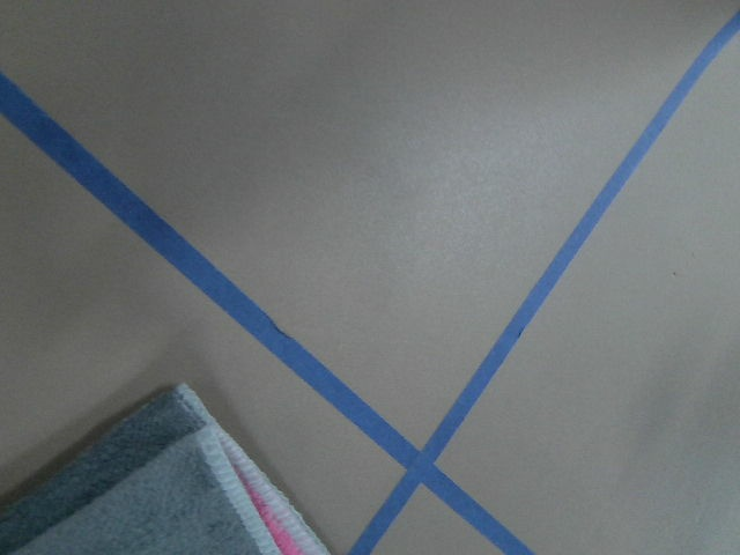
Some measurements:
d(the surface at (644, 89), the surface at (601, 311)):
0.130 m.
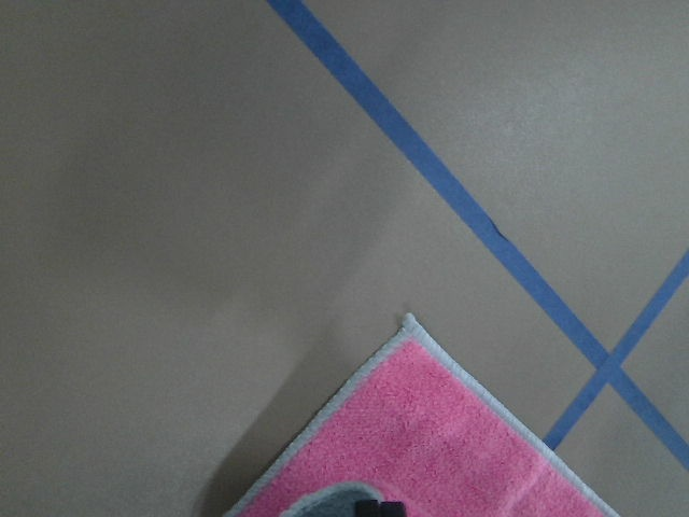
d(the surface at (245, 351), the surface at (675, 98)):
0.235 m.
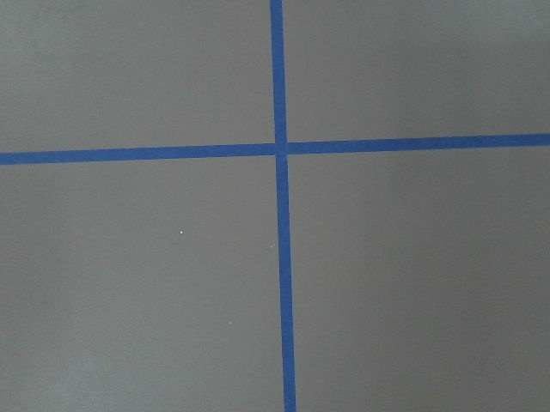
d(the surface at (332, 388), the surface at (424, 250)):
0.141 m.
